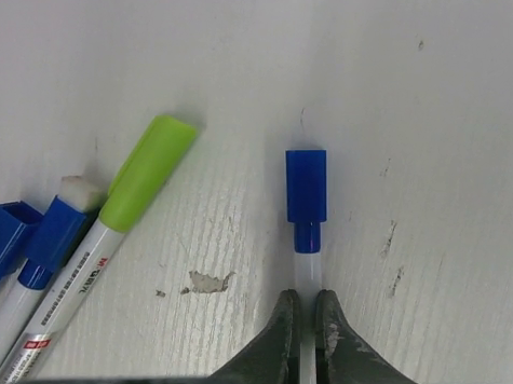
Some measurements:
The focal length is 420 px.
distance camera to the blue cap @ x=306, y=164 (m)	0.13
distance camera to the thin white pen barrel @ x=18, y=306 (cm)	14
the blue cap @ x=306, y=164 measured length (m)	0.03
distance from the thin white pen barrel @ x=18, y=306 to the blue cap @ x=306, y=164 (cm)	11
